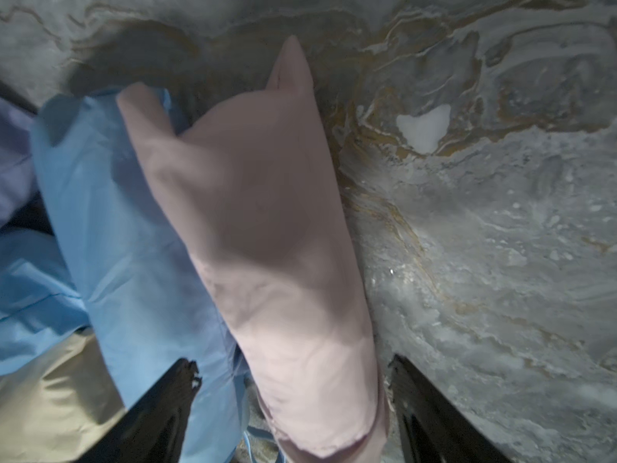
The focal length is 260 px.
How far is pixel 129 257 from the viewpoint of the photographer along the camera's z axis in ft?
0.298

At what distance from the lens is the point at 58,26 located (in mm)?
108

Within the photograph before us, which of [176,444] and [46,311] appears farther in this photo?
[46,311]

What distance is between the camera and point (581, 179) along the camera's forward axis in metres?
0.119

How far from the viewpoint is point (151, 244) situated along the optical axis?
0.297 ft

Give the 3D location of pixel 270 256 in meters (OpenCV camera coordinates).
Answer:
(-0.012, 0.007, 0.081)

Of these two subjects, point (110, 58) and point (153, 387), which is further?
point (110, 58)

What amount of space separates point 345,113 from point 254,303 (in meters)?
0.084

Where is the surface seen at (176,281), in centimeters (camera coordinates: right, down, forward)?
(-5.2, 1.8, 9.8)

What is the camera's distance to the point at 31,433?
14.3 centimetres

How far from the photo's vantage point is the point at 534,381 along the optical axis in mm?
161

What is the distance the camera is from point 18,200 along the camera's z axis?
0.124m

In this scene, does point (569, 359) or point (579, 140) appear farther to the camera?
point (569, 359)

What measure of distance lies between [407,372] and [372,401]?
40 mm

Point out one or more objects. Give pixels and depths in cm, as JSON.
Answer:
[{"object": "blue sleeve", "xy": [126, 240], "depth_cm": 8.9}, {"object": "pink sleeve", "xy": [267, 240], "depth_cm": 8.1}]

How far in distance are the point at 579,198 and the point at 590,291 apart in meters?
0.048

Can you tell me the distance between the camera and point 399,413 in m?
0.092

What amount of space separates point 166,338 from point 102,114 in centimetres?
8.0
